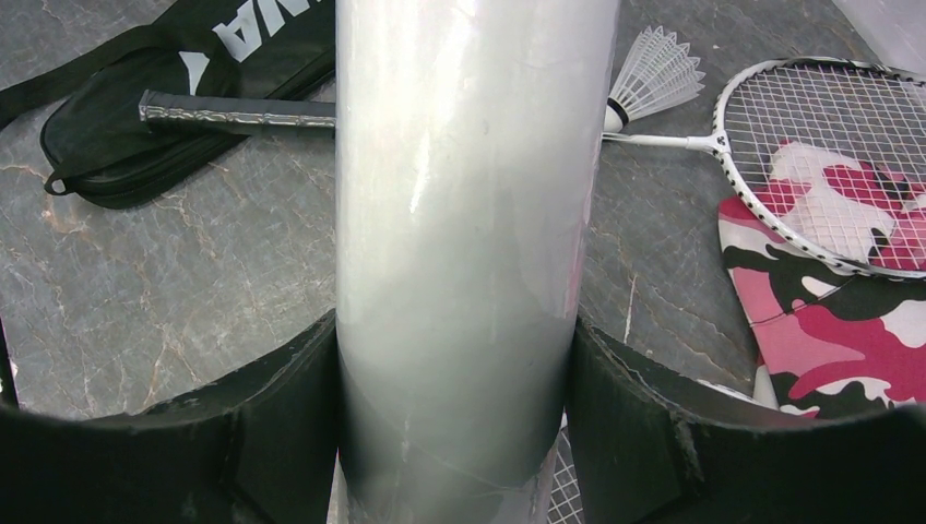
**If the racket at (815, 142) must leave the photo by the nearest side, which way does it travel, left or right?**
right

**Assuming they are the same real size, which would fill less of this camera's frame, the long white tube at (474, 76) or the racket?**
the racket

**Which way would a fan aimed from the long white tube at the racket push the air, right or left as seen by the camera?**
right

